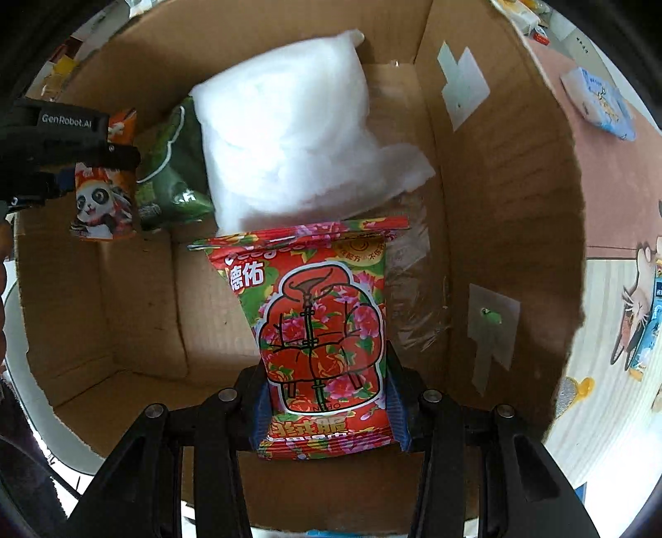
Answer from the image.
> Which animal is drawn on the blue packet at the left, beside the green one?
The packet is orange, with a panda
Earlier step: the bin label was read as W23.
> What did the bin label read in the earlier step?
The bin label read W23.
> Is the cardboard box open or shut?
The cardboard box is open, with its contents visible.
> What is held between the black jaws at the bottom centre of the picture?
A red floral packet
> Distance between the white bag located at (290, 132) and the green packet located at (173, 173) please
7.1cm
